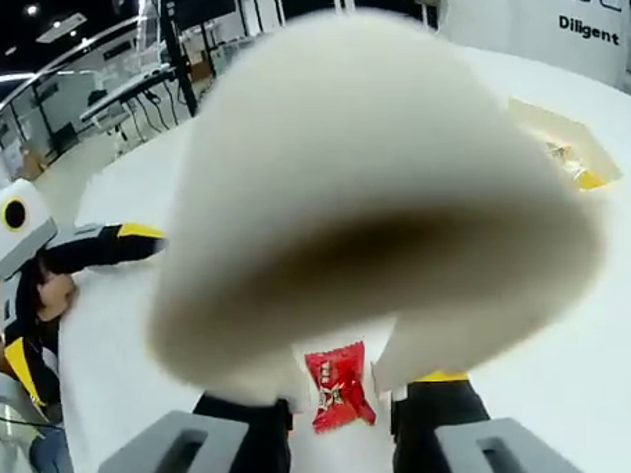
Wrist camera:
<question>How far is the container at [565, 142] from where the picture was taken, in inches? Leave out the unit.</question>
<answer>8.8</answer>
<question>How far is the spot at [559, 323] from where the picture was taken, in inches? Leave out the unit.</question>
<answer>4.8</answer>
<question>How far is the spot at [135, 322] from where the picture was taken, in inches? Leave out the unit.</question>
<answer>7.4</answer>
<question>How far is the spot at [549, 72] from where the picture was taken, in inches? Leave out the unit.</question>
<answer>19.9</answer>
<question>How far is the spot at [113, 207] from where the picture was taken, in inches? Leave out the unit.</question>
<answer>13.3</answer>
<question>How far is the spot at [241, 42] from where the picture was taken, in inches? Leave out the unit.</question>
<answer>162.7</answer>
